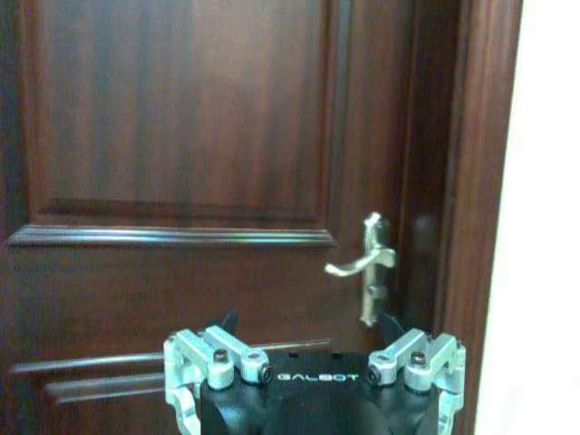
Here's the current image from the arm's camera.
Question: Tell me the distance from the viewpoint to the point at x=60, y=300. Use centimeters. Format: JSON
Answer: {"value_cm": 39.2}

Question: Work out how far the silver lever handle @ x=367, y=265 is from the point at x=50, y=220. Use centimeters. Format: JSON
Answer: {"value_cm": 44.1}

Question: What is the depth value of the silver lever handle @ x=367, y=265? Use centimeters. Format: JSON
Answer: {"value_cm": 46.7}

